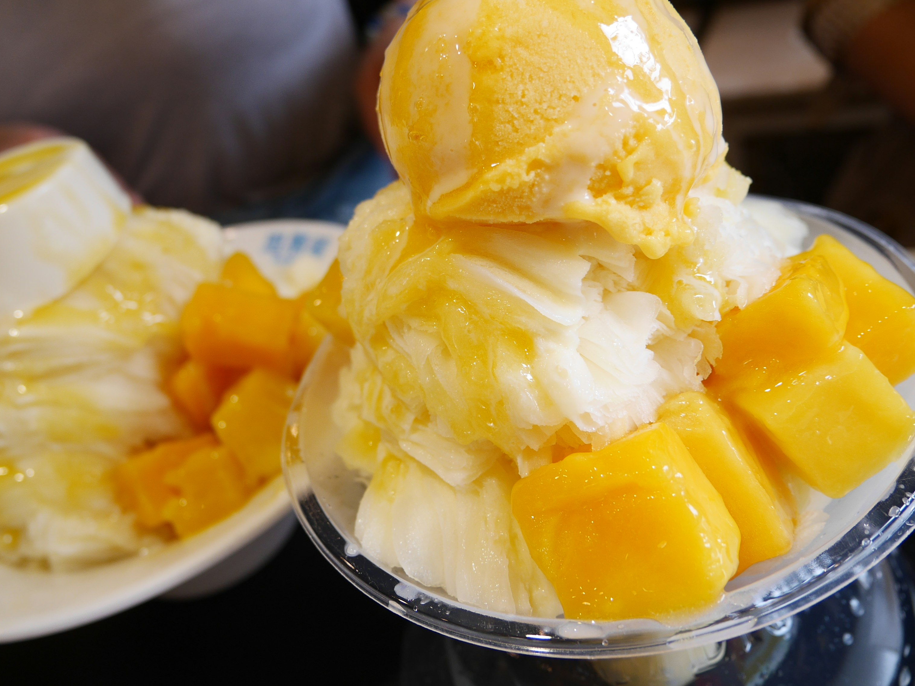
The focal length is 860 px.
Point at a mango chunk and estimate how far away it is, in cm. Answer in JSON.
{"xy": [629, 529], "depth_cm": 14.5}
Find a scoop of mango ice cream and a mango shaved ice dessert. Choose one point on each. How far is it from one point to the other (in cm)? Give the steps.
Scoop of mango ice cream: pixel (552, 97), depth ≈ 15.3 cm
Mango shaved ice dessert: pixel (589, 315), depth ≈ 16.2 cm
Gap in the image plane ≈ 4.0 cm
Depth gap = 16.2 - 15.3 = 0.9 cm
Distance = sqrt(gap in the image plane^2 + depth gap^2) = sqrt(4.0^2 + 0.9^2) = 4.1 cm
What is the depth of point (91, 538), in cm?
24.2
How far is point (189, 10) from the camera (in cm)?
36.2
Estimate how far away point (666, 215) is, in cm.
15.8
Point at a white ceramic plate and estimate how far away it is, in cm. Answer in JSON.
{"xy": [42, 596], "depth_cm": 23.0}
